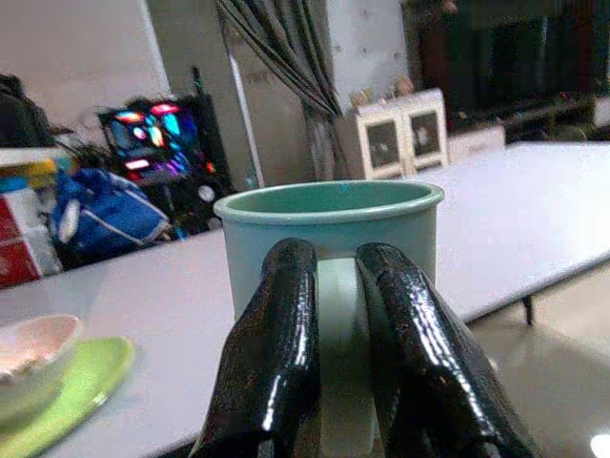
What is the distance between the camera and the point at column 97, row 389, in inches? 15.1
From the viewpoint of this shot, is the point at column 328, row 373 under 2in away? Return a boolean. false
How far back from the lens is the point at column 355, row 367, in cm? 7.9
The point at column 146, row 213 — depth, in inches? 41.6
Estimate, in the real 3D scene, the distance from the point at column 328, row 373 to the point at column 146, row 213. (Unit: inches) 42.2
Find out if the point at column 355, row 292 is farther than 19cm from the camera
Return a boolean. false
